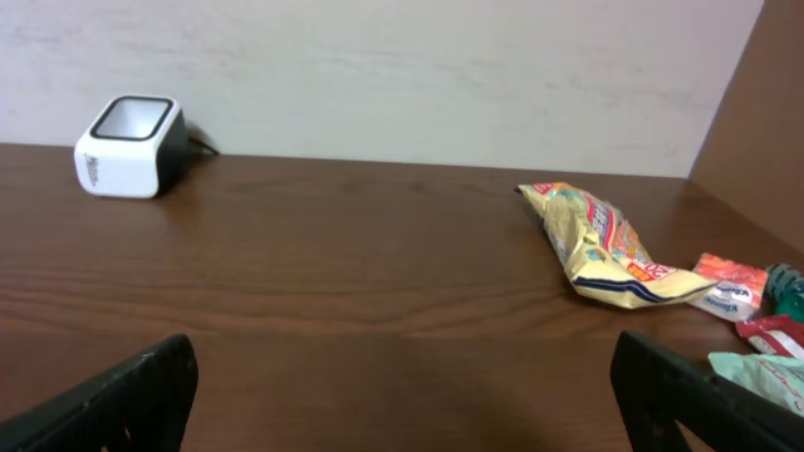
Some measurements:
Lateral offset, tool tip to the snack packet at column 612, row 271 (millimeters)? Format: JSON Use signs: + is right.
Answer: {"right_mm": 170}
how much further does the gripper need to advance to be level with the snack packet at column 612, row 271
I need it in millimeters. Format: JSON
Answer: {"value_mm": 210}
